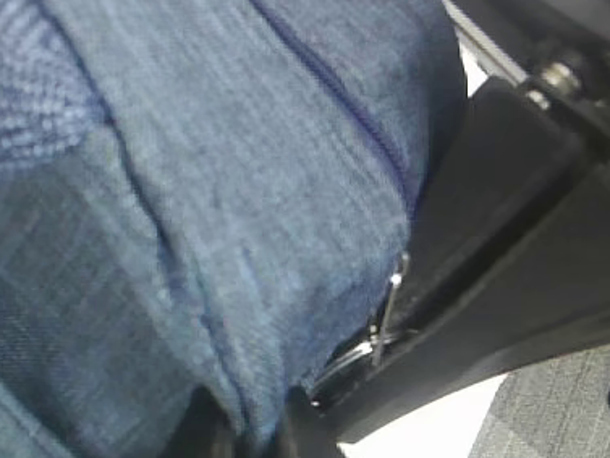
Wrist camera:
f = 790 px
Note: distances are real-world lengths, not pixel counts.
Operator: Compute the norm of the vector from the point at (133, 170) to the point at (245, 402). Round it.
Robot: About 3 cm apart.
Operator: how far past the point at (245, 402) is the point at (515, 453), depth-wise
Round it.
Robot: 114 cm behind.
Operator: Is the distance from the camera to the point at (267, 308) smaller than the distance from the camera to the point at (445, 410)? Yes or no?
Robot: yes
Operator: How far off is the point at (238, 421) from whoever took this picture? Round it.
Robot: Depth: 10 cm.
Operator: Quick check: how far is the point at (515, 453) from the point at (267, 308)? Round it.
Robot: It's about 123 cm.
Operator: distance the point at (249, 141) and the point at (445, 410)
Round it.
Robot: 26 cm or so.
